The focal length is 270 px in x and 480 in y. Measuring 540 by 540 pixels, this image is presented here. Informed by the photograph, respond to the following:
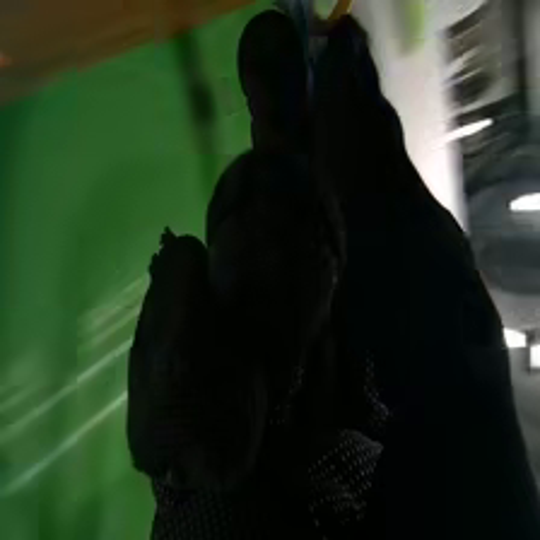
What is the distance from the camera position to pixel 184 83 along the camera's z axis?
37.1cm

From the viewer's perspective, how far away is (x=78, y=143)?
0.324 meters

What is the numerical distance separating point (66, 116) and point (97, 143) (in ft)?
0.110

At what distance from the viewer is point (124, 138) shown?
0.345 meters

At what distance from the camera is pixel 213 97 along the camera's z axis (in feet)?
1.279

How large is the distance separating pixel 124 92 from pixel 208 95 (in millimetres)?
107

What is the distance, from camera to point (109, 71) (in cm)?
32.8

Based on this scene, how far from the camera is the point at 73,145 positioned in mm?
322

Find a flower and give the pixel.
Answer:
(314,37)

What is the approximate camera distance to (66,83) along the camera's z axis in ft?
1.015

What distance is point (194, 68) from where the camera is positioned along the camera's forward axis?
37.5 centimetres

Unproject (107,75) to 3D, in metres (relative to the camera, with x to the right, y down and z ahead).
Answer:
(-0.201, -0.131, 0.328)

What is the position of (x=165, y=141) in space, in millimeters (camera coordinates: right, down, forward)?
(-146, -97, 367)
